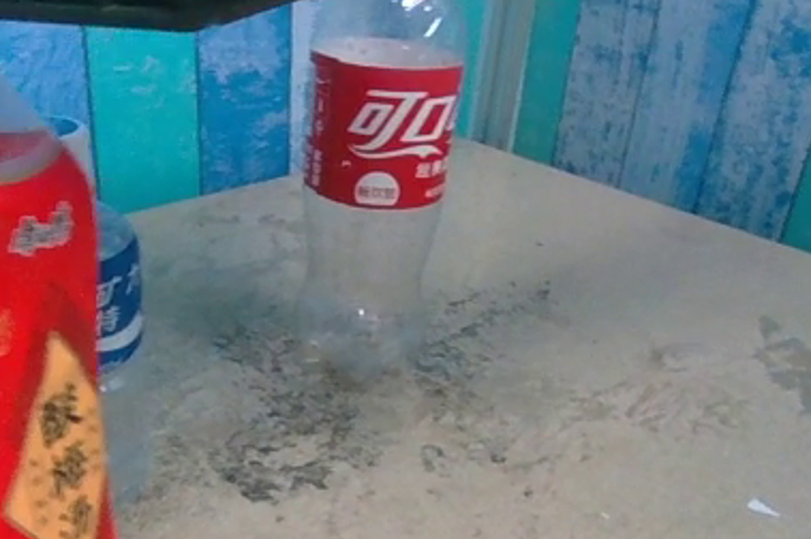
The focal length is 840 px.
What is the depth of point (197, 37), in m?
0.65
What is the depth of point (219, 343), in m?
0.48
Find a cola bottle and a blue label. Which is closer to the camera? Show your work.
Cola bottle: at (390, 28), depth: about 35.7 cm
Blue label: at (118, 274), depth: about 30.4 cm
Comparison: 30.4 < 35.7
Answer: blue label
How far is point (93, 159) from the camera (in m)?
0.63
